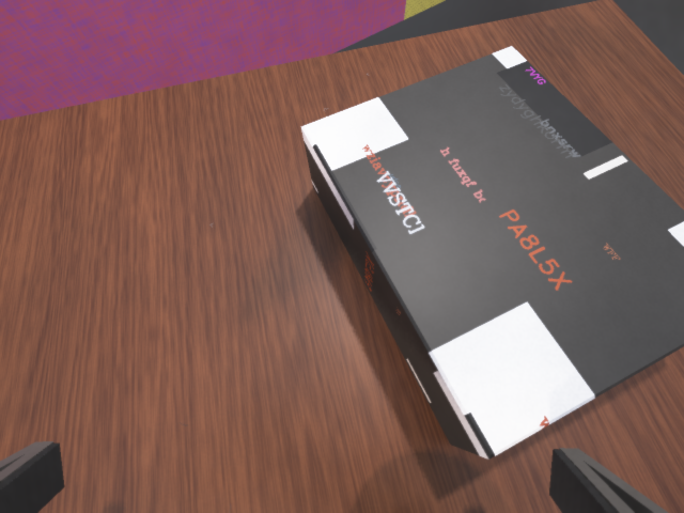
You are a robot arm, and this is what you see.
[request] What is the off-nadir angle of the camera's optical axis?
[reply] 24 degrees
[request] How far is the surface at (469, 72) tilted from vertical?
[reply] 90 degrees
